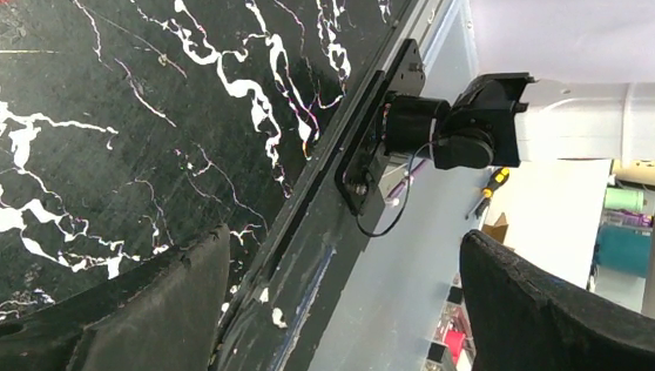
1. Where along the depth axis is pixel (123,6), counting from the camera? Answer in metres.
0.256m
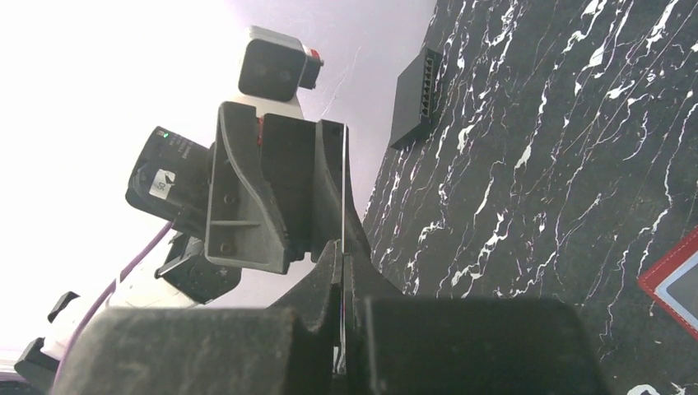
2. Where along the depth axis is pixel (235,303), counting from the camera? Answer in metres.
0.811m
